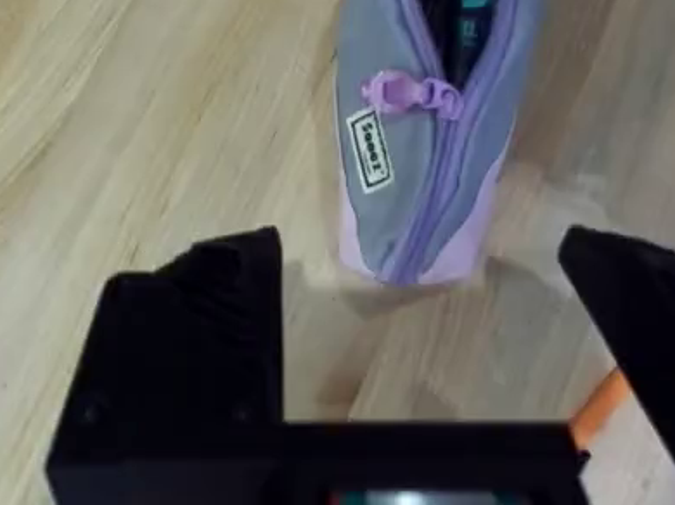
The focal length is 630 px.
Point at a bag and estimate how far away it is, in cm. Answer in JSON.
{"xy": [424, 121], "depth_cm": 26.4}
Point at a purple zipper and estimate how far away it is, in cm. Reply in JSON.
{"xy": [405, 260], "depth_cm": 28.2}
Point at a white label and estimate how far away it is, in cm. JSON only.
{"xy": [366, 132], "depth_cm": 29.9}
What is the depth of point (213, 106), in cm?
37.7
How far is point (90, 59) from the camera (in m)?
0.396
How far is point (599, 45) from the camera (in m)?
0.354
